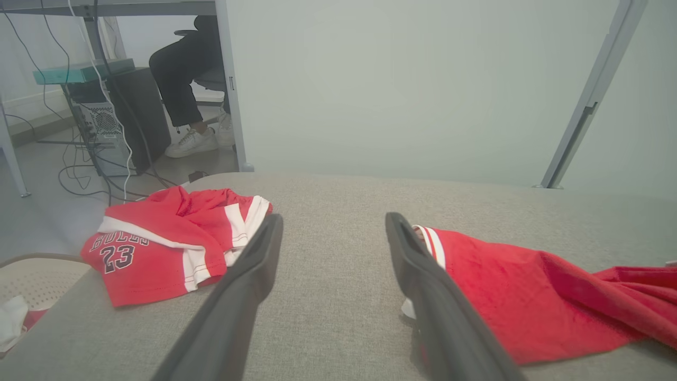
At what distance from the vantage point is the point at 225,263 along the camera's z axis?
278 mm

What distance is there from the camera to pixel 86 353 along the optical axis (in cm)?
21.5

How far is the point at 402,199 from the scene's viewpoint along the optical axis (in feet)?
1.424

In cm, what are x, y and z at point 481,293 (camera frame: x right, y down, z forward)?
(12.4, 7.8, 22.3)

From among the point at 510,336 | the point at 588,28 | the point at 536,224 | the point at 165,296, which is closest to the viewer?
the point at 510,336

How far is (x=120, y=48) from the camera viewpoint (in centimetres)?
234.6

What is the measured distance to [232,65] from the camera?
0.709 meters

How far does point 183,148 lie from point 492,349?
1.808m

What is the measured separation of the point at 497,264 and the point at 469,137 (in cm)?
63.2

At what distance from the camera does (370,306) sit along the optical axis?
256mm

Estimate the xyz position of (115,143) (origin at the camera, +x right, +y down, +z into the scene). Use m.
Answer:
(-1.035, -0.281, 1.169)

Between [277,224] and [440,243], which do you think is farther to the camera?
[440,243]

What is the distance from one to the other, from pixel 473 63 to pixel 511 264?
2.068ft

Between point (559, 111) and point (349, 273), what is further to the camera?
point (559, 111)

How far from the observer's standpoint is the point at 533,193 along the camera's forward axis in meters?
0.468

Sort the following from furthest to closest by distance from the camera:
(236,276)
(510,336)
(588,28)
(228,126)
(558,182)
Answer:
(228,126), (558,182), (588,28), (510,336), (236,276)

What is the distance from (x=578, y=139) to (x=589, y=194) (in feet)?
1.267

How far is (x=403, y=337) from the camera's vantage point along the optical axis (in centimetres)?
23.3

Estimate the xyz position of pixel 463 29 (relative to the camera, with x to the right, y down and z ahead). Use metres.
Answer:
(0.308, -0.432, 0.624)

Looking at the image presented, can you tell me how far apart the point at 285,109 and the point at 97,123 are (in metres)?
1.002

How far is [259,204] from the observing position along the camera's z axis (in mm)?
354

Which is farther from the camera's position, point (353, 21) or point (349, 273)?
point (353, 21)

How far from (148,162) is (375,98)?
1.259 meters
